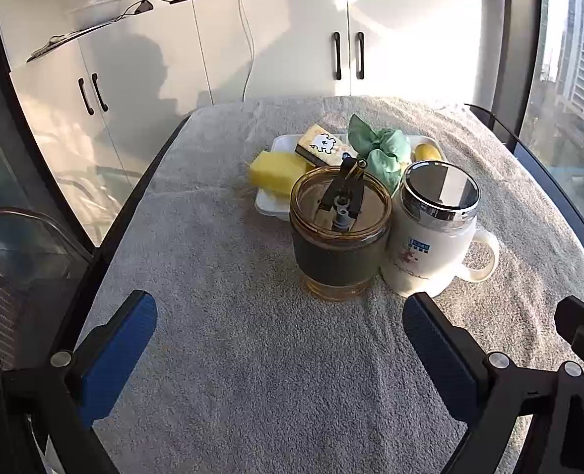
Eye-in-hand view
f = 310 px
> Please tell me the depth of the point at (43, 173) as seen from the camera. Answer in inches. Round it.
~36 inches
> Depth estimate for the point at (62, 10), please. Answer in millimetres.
~753 millimetres
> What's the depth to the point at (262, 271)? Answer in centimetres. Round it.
~34 centimetres
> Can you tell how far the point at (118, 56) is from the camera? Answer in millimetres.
~646 millimetres
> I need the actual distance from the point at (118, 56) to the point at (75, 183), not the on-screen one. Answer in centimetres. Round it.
~58 centimetres
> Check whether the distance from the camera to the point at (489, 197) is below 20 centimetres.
no
